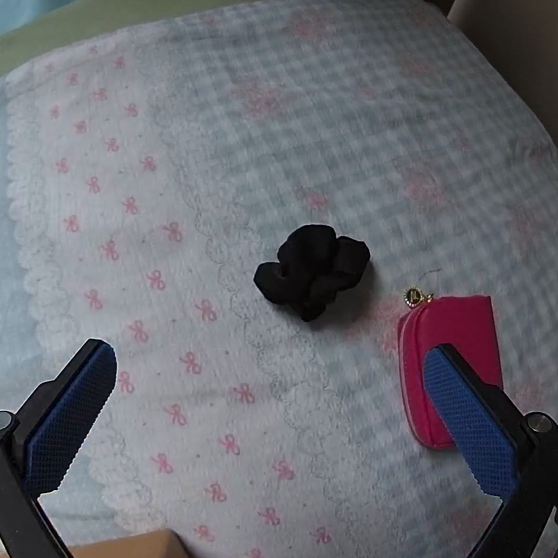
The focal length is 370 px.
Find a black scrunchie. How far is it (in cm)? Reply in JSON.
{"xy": [318, 264], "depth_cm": 21.9}
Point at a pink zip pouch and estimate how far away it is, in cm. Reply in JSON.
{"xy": [464, 323], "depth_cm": 21.1}
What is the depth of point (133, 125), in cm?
28.3
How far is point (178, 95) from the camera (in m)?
0.296
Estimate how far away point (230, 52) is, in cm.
31.7
